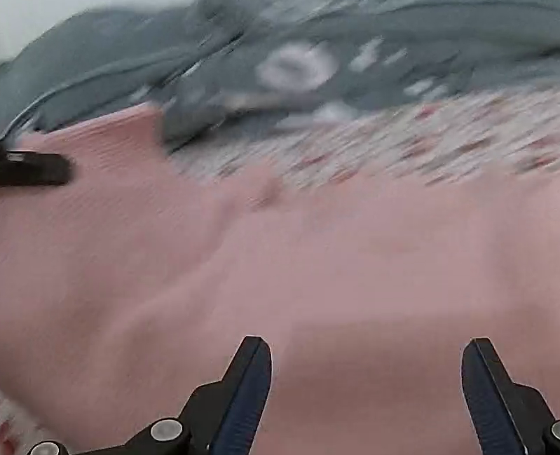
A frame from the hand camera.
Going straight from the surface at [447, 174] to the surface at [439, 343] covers 20.3 cm.
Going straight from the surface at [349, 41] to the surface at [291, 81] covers 9.4 cm.
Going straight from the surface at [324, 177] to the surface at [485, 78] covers 25.4 cm.
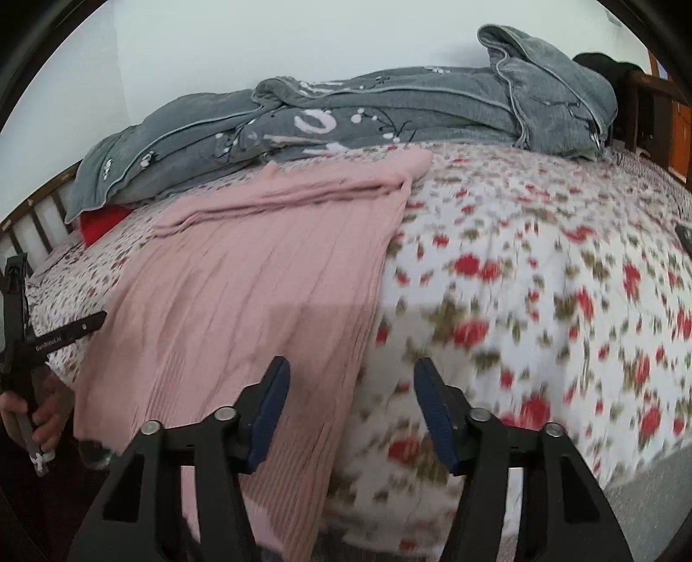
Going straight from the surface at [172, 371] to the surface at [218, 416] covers 11.9 cm.
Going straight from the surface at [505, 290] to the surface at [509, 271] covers 1.5 cm.
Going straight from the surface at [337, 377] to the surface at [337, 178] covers 20.0 cm.
